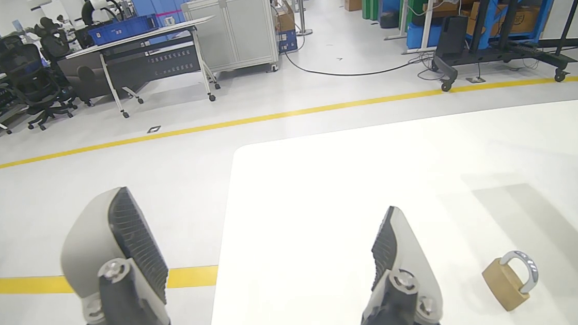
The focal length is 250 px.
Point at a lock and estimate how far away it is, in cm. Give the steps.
Position in the image: (504, 284)
Edge pixels: (492, 293), (534, 262)
Apparent span = √((534 − 492)² + (293 − 262)²) = 52 px
Real span ≈ 5.1 cm
Depth = focal length × real span ÷ apparent span = 250 × 5.1 ÷ 52 = 24.5 cm
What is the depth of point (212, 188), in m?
1.631
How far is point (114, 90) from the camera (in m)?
2.858
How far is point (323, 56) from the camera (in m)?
3.099
